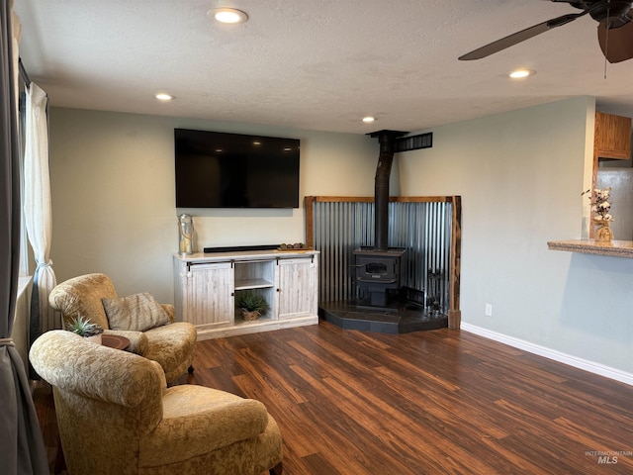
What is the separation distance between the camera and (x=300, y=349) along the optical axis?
14.2ft

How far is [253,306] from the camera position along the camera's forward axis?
16.6 ft

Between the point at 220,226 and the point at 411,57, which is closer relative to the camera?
the point at 411,57

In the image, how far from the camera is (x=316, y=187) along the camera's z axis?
227 inches

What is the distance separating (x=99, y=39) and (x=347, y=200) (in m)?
3.84

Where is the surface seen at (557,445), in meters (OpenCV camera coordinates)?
(1.45, 1.25, 2.61)

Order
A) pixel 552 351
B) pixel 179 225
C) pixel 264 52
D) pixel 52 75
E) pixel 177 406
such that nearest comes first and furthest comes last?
pixel 177 406
pixel 264 52
pixel 52 75
pixel 552 351
pixel 179 225

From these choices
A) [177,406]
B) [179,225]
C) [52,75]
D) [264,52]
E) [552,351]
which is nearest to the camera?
[177,406]

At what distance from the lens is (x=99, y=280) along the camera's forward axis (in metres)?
3.48

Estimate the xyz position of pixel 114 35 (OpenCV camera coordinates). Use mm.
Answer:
(-1132, -1132, 2434)

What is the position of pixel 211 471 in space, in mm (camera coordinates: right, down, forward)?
(-450, 999, 1857)

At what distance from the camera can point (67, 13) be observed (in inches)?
85.2

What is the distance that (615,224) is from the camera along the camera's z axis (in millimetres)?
5008

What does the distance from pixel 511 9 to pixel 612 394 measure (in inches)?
116

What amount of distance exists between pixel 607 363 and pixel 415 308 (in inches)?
86.0

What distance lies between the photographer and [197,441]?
71.1 inches

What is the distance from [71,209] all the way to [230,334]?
6.86 feet

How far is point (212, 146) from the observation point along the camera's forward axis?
4.96m

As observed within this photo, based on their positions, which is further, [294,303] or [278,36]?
[294,303]

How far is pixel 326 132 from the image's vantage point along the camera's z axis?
575cm

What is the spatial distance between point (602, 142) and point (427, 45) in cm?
241

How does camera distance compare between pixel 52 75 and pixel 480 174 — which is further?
pixel 480 174

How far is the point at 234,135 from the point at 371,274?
7.74 ft
